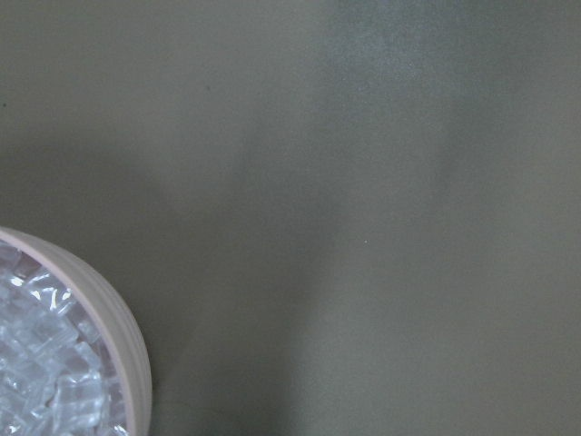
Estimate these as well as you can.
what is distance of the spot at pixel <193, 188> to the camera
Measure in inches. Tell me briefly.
About 11.2 inches.
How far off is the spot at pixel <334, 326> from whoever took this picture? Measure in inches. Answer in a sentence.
Its depth is about 11.0 inches.
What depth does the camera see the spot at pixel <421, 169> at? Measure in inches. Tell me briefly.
Maybe 10.8 inches.
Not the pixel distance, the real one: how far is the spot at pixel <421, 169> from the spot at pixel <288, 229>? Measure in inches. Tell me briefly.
~3.8 inches
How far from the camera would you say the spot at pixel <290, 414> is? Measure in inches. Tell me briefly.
Somewhere near 11.1 inches.
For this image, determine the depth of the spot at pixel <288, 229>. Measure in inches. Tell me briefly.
11.0 inches, roughly.
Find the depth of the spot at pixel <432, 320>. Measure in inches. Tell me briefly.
Roughly 10.8 inches from the viewpoint.
